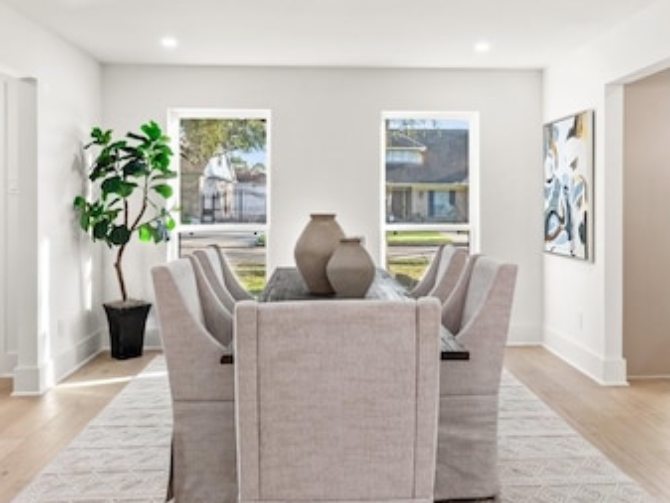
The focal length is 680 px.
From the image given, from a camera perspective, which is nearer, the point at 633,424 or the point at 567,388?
the point at 633,424

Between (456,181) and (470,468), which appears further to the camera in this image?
(456,181)

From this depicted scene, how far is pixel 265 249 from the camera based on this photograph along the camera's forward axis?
20.1 feet

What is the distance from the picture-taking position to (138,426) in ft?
12.9

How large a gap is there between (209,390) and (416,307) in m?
1.27

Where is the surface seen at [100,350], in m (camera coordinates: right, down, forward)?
(-1.99, 0.83, 5.89)

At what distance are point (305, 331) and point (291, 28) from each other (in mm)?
3368

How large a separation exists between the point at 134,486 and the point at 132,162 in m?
3.02

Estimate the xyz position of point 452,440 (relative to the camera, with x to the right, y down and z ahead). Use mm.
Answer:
(481, 769, 2848)

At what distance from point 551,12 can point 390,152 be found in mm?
2210

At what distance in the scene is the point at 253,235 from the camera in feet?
20.1

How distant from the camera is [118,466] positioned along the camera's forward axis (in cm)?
335

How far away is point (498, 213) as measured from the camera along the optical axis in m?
6.07

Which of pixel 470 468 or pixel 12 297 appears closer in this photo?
pixel 470 468

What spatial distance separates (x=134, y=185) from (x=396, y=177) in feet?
7.52

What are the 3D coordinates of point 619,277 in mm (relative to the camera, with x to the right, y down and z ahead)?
(2009, 177, 4817)

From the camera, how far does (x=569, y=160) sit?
534 cm

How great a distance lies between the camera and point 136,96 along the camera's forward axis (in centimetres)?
589

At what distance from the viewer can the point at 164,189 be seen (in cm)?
554

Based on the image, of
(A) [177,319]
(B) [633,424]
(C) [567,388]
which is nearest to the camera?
(A) [177,319]

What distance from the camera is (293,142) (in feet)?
19.5

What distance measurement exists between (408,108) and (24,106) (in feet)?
10.2

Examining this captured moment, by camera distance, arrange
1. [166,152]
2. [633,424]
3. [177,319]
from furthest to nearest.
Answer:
1. [166,152]
2. [633,424]
3. [177,319]
